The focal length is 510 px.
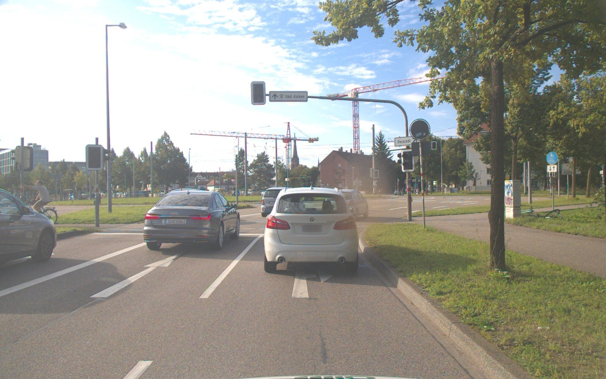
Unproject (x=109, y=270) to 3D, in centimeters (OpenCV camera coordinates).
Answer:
(-380, 153, 972)

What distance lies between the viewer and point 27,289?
7.80m

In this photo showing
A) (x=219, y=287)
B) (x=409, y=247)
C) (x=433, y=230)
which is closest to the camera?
(x=219, y=287)

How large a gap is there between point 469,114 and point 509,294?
27154mm

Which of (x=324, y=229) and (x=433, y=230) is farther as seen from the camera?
(x=433, y=230)

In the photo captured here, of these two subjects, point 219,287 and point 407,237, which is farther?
point 407,237

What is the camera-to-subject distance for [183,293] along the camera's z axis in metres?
7.58

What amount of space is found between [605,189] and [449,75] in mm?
10946

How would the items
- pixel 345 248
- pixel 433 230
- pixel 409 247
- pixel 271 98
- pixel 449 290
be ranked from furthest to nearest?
1. pixel 271 98
2. pixel 433 230
3. pixel 409 247
4. pixel 345 248
5. pixel 449 290

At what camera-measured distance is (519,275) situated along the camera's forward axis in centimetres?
772

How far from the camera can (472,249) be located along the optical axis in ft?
35.6

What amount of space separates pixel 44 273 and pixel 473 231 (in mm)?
11804

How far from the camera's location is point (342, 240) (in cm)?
893

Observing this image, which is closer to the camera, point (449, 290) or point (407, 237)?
point (449, 290)

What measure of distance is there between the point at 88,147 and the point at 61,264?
36.5ft

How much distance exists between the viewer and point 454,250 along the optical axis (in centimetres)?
1092

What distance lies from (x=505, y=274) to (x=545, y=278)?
1.84 ft

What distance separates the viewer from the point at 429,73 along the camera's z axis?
9988 millimetres

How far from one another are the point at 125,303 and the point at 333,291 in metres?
3.02

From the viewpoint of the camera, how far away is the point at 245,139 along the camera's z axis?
70543mm

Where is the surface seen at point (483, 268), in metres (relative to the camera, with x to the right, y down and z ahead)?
(2.76, 1.23, 8.04)

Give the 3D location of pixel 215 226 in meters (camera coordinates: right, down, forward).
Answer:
(-2.21, 0.92, 12.20)

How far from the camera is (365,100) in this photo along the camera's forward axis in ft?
77.5
